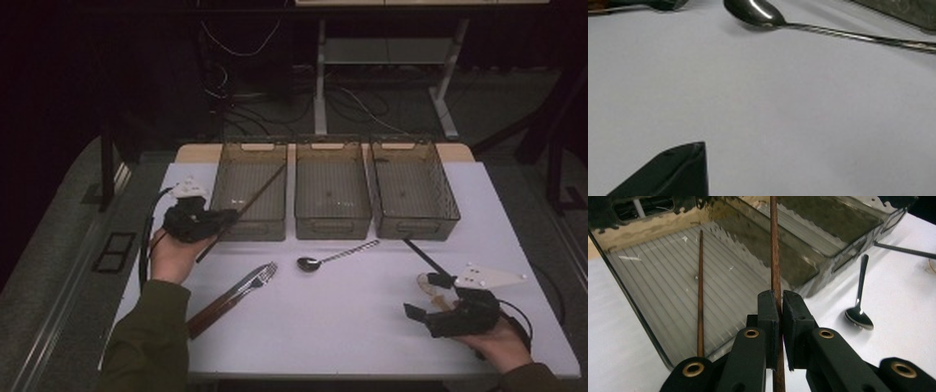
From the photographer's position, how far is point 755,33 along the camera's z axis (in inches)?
10.66

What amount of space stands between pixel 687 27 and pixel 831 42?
0.13 m

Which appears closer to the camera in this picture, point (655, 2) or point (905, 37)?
point (905, 37)

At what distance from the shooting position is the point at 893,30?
0.23 metres

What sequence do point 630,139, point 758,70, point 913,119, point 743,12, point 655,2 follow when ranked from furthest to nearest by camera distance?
point 655,2, point 743,12, point 758,70, point 630,139, point 913,119

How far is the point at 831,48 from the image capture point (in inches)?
9.19

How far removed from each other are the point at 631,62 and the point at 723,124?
117 millimetres

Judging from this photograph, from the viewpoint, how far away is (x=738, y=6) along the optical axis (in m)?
0.27

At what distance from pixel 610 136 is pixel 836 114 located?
139 mm

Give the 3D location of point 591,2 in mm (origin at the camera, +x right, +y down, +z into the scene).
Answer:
(-161, -90, 361)

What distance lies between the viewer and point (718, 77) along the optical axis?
0.785ft

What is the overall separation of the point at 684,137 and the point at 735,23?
0.399 feet

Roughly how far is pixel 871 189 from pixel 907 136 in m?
0.04

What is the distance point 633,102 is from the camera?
0.24 metres

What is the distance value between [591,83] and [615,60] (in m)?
0.03

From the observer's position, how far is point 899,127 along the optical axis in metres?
0.17

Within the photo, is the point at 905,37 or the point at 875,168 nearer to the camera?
the point at 875,168

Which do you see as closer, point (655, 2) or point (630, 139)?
point (630, 139)

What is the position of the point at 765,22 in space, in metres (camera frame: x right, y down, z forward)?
(0.003, -0.057, 0.266)

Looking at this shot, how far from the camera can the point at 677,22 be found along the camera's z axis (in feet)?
1.03

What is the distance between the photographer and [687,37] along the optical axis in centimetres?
29.1

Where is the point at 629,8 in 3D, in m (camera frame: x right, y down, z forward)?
(-0.125, -0.084, 0.353)

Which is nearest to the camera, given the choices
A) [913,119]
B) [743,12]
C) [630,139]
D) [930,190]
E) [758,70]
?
[930,190]
